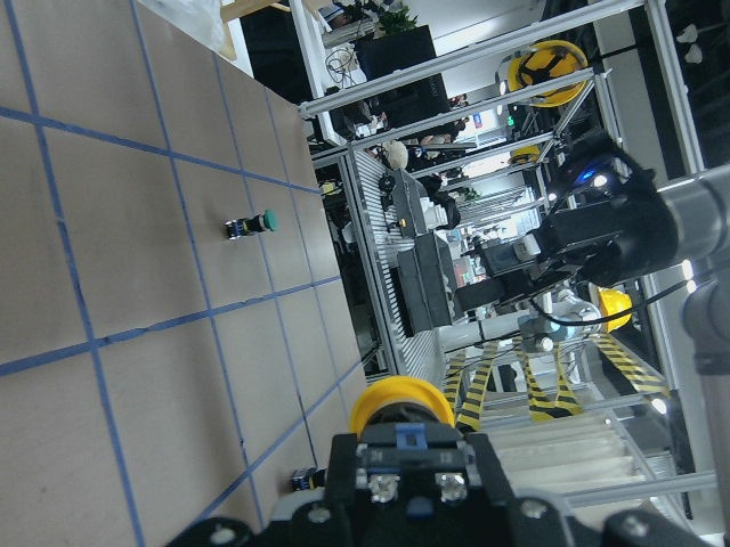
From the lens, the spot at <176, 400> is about 65.8 cm away.
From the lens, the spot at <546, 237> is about 39.9 cm away.
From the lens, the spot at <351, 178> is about 203.0 cm away.
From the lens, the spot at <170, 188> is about 75.5 cm away.
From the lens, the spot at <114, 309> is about 59.0 cm away.
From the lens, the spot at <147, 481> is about 57.7 cm away.
